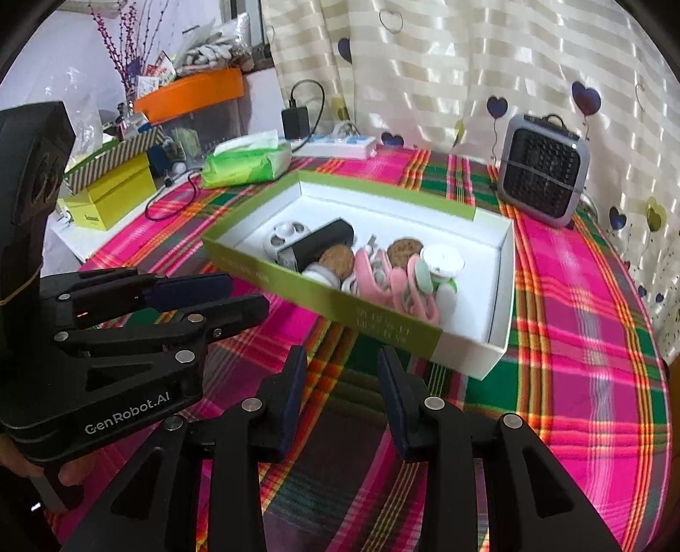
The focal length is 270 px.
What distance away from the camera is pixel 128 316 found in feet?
0.622

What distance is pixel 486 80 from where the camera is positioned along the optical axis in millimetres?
300

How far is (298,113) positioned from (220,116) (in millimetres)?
220

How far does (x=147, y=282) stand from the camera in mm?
121

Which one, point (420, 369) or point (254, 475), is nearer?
point (254, 475)

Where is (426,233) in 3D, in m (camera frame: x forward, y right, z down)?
(0.247, 0.084, -0.042)

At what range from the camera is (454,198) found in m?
0.310

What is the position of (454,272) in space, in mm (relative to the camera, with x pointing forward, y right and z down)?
(161, 74, -3)

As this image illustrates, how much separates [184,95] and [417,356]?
22.83 inches

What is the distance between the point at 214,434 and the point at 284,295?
13.0cm

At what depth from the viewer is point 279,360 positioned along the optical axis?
15.9 centimetres

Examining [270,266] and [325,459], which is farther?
[270,266]

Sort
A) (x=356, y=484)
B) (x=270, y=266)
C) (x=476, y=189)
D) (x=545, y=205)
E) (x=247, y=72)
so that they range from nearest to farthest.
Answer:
(x=356, y=484)
(x=270, y=266)
(x=545, y=205)
(x=476, y=189)
(x=247, y=72)

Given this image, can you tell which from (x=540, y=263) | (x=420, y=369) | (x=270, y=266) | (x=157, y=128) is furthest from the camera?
(x=157, y=128)

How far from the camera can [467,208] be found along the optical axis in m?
0.219

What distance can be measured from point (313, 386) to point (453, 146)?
489 mm

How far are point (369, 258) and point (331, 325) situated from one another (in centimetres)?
5.5

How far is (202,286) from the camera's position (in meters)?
0.143

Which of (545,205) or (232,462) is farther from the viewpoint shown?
(545,205)

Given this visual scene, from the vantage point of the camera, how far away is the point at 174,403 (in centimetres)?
6.7

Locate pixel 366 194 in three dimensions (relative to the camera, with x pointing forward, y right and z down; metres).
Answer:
(0.268, 0.028, -0.085)

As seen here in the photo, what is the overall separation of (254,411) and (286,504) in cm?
7.6

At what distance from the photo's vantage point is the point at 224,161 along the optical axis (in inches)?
14.46
